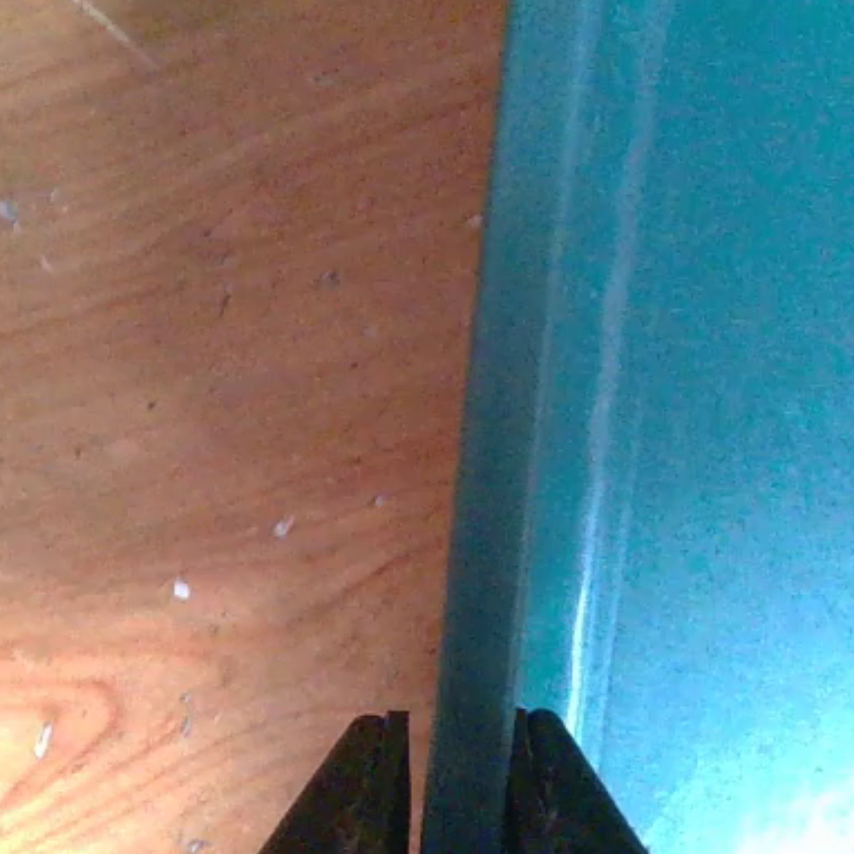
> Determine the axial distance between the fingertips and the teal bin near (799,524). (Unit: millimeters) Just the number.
36
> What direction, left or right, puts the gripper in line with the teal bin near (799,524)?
right
